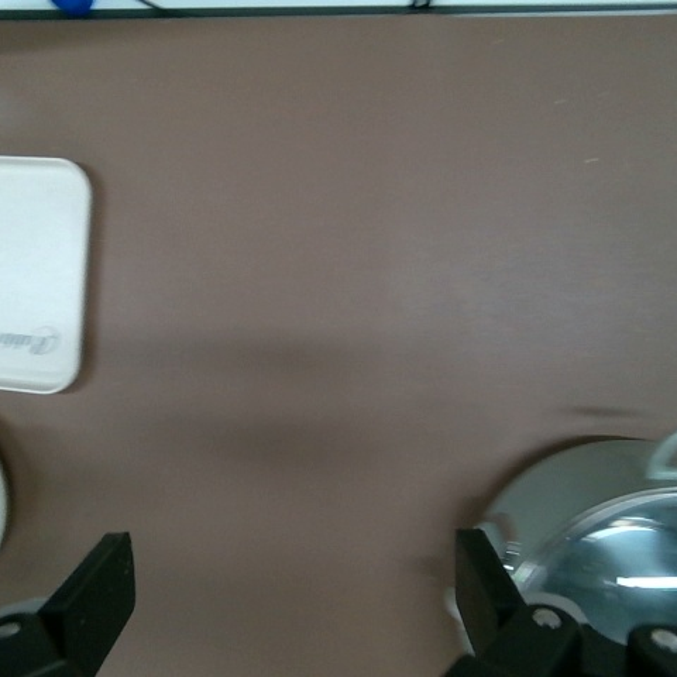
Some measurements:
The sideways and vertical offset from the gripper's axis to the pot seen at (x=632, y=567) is 241 millimeters right and 139 millimeters down.
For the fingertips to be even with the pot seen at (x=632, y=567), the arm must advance 227 millimeters.
